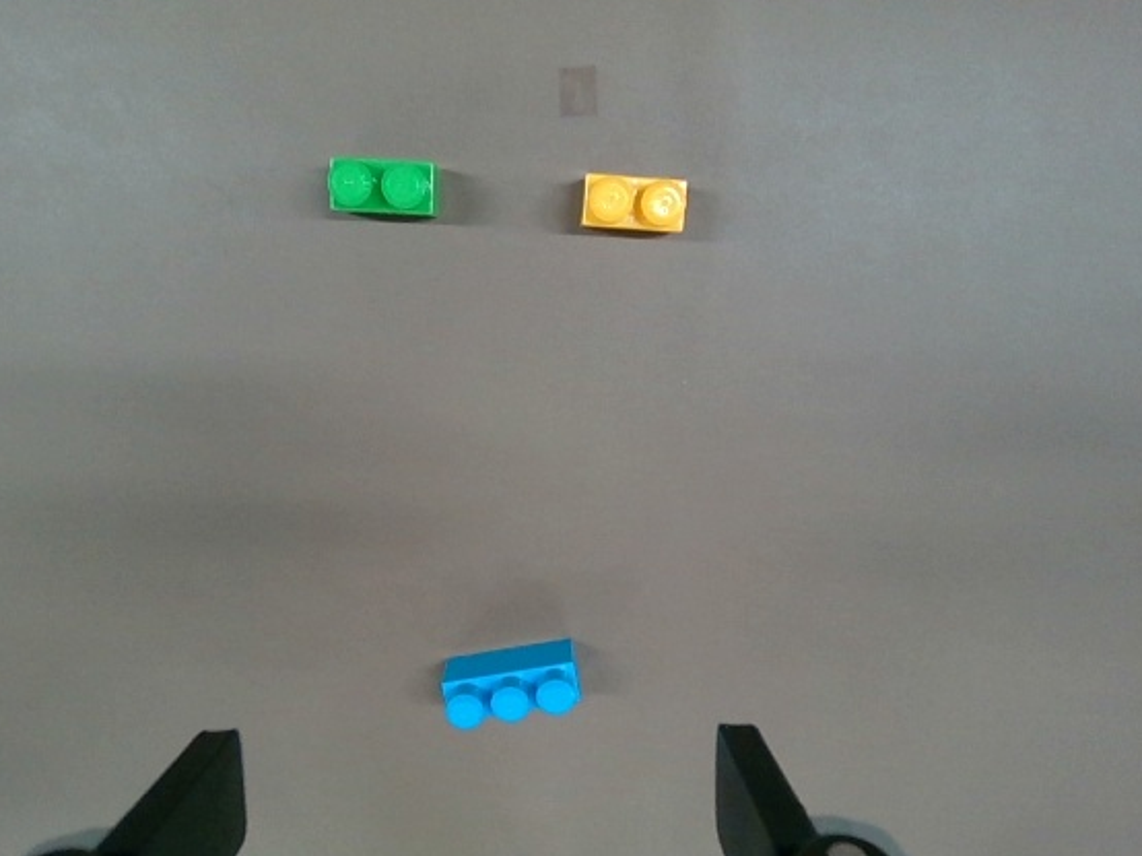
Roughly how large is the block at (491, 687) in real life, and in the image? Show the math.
Actual size ~ 9.3 cm
Endpoints: (445, 695), (577, 674)
Size in the image = sqrt((577 - 445)**2 + (695 - 674)**2) = 134 px
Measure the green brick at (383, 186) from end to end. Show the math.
Actual size ~ 6.4 cm
Endpoints: (328, 183), (437, 189)
Size in the image = sqrt((437 - 328)**2 + (189 - 183)**2) = 109 px
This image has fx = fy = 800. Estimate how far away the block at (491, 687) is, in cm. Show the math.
Depth = focal length * actual size / size in the image = 800 * 9.3 / 134 = 55.5 cm
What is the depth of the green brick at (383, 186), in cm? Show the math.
Depth = focal length * actual size / size in the image = 800 * 6.4 / 109 = 47.0 cm
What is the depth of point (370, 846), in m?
0.630
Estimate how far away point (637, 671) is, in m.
0.596
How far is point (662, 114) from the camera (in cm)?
51.0
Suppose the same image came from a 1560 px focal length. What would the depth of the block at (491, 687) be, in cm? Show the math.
Depth = focal length * actual size / size in the image = 1560 * 9.3 / 134 = 108.3 cm
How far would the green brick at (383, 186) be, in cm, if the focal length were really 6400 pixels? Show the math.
Depth = focal length * actual size / size in the image = 6400 * 6.4 / 109 = 375.8 cm
